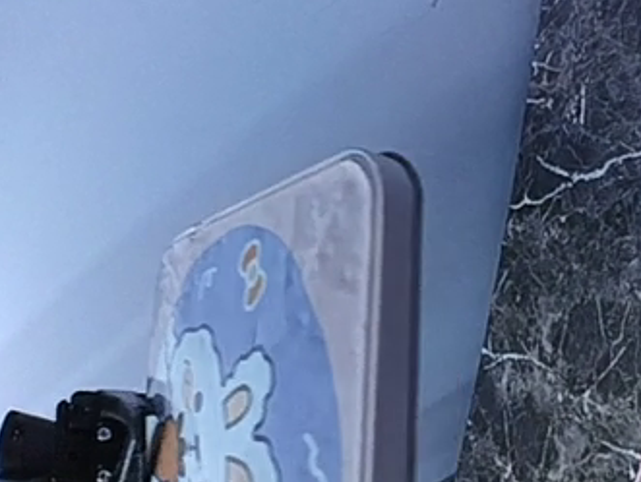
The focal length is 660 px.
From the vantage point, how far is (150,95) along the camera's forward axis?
2.293 feet

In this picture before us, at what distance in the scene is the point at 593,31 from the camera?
558 mm

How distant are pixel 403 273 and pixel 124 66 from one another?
61.4cm

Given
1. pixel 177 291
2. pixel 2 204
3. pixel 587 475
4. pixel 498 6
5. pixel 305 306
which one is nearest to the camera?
pixel 305 306

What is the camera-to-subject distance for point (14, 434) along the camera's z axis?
368 mm

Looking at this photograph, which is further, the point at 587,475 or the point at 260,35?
the point at 260,35

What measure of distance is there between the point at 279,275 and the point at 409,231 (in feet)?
0.164

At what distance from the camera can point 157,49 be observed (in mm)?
695

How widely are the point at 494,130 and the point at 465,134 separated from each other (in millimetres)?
36

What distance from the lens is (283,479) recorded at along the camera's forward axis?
0.175 metres

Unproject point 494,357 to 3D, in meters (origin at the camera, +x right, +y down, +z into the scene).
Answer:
(0.181, 0.123, 0.674)

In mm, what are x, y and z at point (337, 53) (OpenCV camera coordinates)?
(17, -209, 720)

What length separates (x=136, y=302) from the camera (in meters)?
0.715

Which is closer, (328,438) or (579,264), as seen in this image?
(328,438)

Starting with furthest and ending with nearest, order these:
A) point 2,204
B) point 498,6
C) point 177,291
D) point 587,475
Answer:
point 498,6 > point 2,204 > point 587,475 > point 177,291

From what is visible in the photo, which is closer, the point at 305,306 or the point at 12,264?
the point at 305,306

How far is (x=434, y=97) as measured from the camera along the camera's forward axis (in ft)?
2.414

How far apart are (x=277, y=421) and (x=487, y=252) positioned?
2.009ft

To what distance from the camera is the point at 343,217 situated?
17.5 cm

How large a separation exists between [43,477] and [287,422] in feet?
0.815

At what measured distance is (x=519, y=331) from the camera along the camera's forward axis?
62.6 cm

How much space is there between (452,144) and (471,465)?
36.2 cm

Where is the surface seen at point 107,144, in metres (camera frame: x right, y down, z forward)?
(-0.234, -0.103, 0.698)
